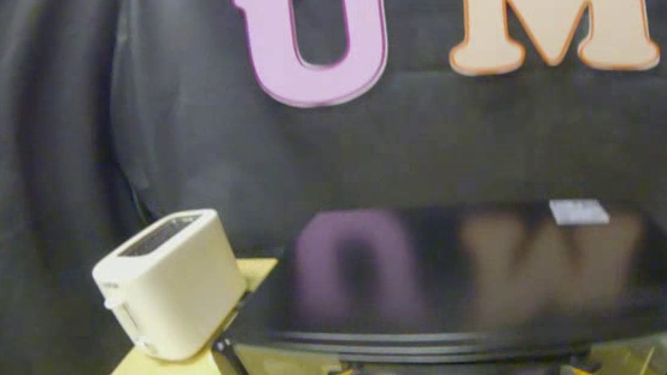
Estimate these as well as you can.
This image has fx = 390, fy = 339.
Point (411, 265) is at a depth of 268 millimetres.
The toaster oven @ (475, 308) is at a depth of 206 millimetres.
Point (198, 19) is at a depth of 675 millimetres.
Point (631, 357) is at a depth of 148 millimetres.
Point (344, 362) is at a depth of 195 millimetres.
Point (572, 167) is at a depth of 558 millimetres.
